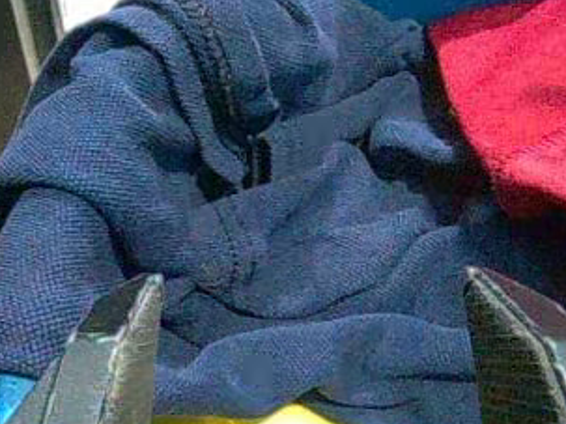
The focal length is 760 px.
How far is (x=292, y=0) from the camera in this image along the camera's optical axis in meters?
0.22

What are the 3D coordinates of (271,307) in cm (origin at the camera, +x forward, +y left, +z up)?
(22.4, 0.4, -2.8)

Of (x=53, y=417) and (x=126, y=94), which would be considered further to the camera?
(x=126, y=94)

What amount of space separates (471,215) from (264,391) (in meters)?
0.08

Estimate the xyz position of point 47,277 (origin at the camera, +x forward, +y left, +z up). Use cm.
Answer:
(15.9, 5.0, -1.4)

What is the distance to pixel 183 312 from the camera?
0.685 feet

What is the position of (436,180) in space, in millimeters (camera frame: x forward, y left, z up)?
(251, -49, 10)

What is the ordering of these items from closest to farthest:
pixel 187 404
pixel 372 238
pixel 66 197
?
1. pixel 66 197
2. pixel 187 404
3. pixel 372 238

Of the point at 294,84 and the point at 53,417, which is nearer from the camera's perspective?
the point at 53,417

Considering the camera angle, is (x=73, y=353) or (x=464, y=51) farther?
(x=464, y=51)

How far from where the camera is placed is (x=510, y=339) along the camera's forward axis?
0.09 m

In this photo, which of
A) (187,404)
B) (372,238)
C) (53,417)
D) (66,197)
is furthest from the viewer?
(372,238)

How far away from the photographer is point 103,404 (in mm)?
78

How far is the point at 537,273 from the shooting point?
227 millimetres

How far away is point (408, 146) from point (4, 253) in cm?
13.5

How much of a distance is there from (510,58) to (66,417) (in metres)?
0.22

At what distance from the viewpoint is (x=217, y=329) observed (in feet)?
0.72

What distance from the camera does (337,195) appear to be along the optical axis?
0.24 m

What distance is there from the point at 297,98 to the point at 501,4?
0.309ft

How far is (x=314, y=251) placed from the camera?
23.0 centimetres

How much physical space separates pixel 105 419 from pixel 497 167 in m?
0.17

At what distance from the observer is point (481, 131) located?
237mm

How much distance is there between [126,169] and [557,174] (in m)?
0.11
